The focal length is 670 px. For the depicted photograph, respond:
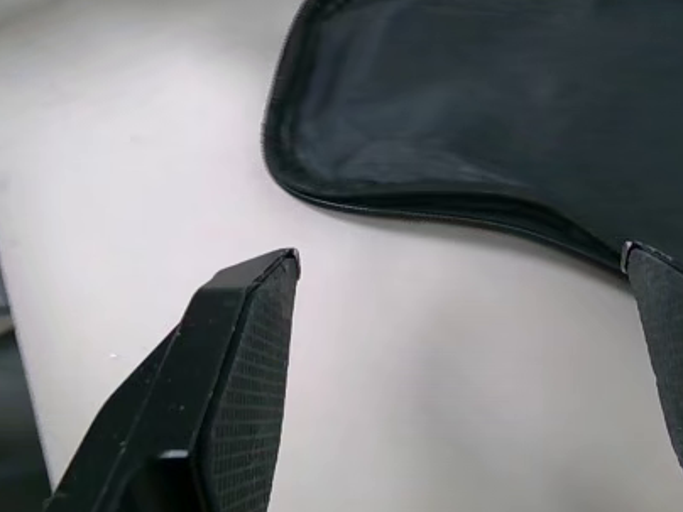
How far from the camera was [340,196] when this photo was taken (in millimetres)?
214

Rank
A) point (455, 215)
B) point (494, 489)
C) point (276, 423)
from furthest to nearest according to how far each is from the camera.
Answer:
point (455, 215), point (494, 489), point (276, 423)

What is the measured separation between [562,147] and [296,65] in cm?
10.2

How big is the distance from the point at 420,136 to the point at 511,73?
1.67 inches

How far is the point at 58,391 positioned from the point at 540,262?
14.2 cm

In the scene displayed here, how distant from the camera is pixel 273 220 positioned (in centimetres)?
21.9

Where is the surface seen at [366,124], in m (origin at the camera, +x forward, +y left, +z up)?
(0.231, -0.009, 0.046)

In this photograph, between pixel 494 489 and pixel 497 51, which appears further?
pixel 497 51

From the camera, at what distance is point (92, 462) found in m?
0.064

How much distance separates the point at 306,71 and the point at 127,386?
194mm

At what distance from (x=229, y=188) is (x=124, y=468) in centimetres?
17.6

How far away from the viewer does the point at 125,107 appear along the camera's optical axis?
0.267 m

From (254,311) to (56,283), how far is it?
6.47 inches

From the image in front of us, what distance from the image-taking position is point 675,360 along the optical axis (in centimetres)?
8.6

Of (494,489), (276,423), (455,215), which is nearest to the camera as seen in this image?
(276,423)

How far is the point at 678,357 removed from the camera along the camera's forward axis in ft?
0.279

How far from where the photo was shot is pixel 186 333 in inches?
2.99

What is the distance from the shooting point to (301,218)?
21.7 centimetres

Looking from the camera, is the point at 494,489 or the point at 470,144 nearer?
the point at 494,489

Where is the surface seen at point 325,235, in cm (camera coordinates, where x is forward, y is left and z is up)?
(21.1, 0.5, 0.7)

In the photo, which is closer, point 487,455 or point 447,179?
point 487,455

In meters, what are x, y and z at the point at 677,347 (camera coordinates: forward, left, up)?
(0.086, -0.044, -0.012)

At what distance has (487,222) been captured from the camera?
0.195m
